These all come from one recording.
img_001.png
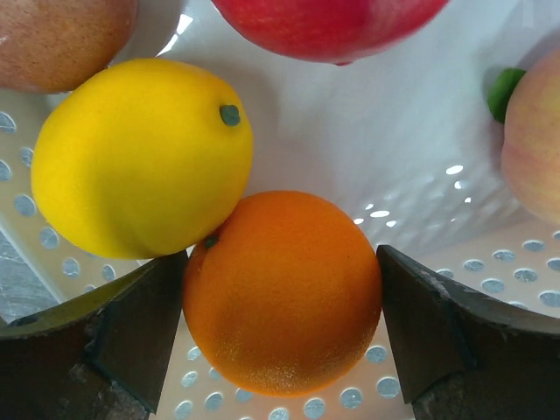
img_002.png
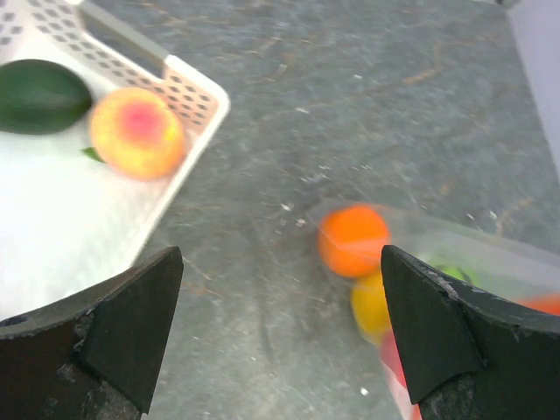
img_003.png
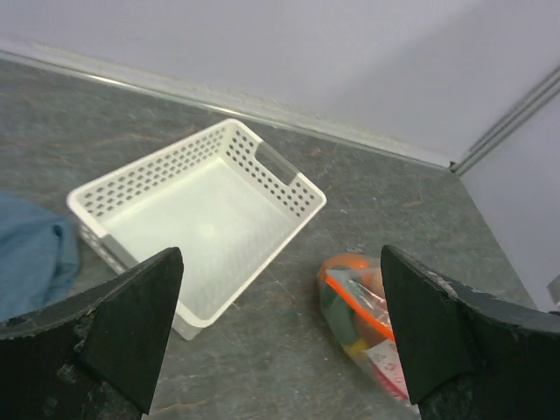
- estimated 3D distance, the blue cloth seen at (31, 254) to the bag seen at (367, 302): 360 millimeters
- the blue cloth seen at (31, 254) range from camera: 337 millimeters
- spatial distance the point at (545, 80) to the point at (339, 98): 511 millimeters
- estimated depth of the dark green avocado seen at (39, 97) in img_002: 276 millimeters
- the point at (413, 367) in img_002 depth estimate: 112 millimeters
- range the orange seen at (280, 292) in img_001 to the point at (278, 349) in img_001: 18 millimeters
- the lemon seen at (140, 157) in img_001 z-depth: 96 millimeters
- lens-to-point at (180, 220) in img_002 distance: 348 millimeters
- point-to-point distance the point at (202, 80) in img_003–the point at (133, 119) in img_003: 174 millimeters
